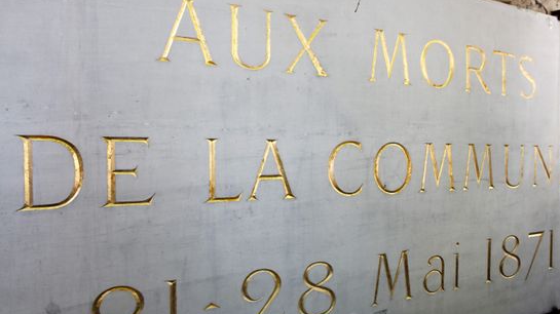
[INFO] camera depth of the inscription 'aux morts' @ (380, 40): 1622 mm
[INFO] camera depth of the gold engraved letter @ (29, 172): 1279 mm
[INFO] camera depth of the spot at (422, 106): 1689 mm
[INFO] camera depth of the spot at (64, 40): 1293 mm
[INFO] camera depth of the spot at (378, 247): 1634 mm
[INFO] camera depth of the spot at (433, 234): 1723 mm
